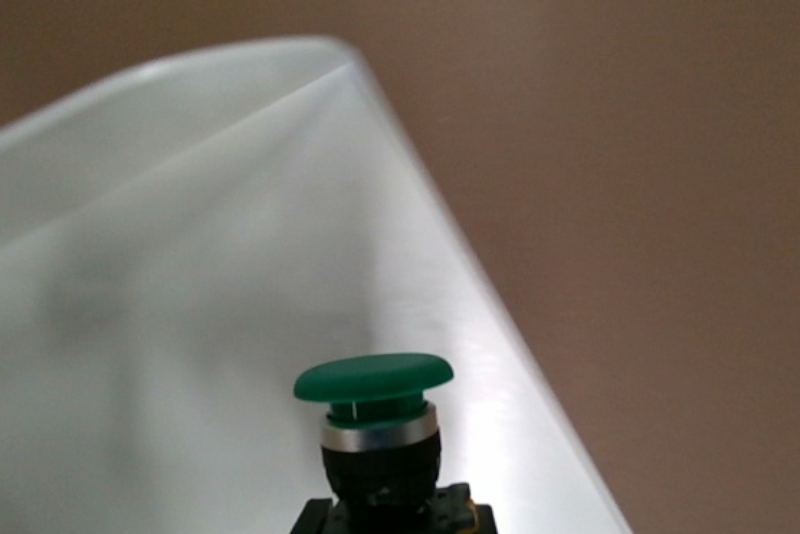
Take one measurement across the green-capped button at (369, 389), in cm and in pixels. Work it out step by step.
Physical size ≈ 3.6 cm
Edges: (299, 397), (445, 382)
Apparent size = √((445 − 299)² + (397 − 382)²) = 147 px
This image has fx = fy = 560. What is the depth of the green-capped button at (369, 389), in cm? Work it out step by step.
Distance = focal length × physical size ÷ apparent size = 560 × 3.6 ÷ 147 = 13.7 cm
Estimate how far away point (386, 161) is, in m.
0.252
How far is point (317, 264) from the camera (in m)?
0.246
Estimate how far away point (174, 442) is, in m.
0.238
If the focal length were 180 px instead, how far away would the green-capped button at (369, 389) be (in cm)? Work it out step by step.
Distance = focal length × physical size ÷ apparent size = 180 × 3.6 ÷ 147 = 4.4 cm
